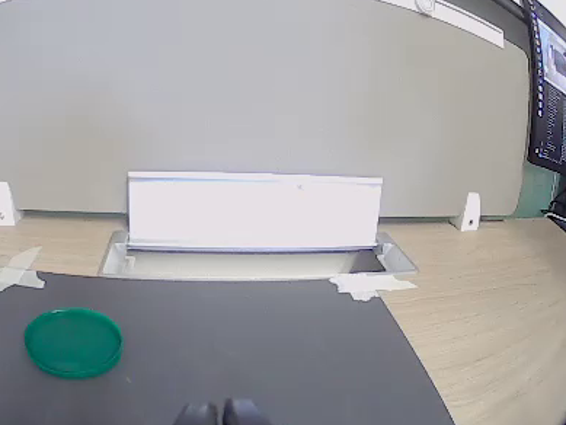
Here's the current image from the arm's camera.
foreground pick, the spot at (264, 309) vs the spot at (411, 56) = spot at (264, 309)
foreground pick, the spot at (149, 83) vs the spot at (461, 379) = spot at (461, 379)
foreground pick, the spot at (491, 304) vs the spot at (255, 172) = spot at (491, 304)
distance camera to the spot at (400, 303) (inches) = 15.3
3D dist the spot at (461, 379) to the spot at (491, 304) (inches) = 5.7
